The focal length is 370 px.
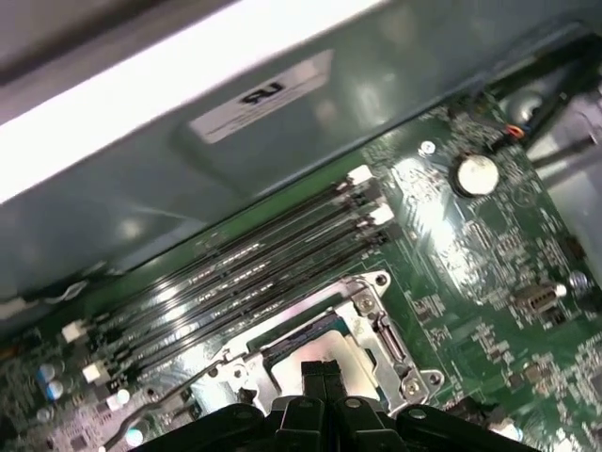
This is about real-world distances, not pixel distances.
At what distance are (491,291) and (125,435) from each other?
19.4 cm

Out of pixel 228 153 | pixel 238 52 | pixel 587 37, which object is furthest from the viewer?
pixel 587 37

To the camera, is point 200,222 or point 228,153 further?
point 200,222

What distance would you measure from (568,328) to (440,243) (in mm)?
78

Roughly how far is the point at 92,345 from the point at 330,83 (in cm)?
15.6

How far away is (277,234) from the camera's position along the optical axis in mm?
183

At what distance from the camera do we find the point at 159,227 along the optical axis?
5.61 inches

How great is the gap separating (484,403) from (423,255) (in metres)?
0.082

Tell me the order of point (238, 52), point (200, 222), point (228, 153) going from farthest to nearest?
point (200, 222), point (228, 153), point (238, 52)

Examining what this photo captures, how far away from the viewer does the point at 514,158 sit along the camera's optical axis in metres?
0.188

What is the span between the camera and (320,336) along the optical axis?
0.574ft

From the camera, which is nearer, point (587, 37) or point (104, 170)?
point (104, 170)

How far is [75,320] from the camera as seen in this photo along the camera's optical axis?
7.18 inches

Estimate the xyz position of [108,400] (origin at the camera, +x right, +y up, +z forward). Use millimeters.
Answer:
(-93, -83, 180)

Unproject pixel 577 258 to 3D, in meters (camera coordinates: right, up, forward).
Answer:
(0.137, -0.014, 0.182)

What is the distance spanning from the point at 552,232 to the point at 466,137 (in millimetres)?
65

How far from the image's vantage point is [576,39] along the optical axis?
202 mm

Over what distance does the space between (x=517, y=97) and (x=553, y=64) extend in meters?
0.027

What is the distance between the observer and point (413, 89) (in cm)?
13.9

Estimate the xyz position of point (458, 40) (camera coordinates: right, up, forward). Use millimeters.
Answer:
(47, 56, 109)

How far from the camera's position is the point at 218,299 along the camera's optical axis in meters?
0.182

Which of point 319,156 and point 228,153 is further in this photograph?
point 319,156

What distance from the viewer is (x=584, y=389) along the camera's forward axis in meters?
0.185
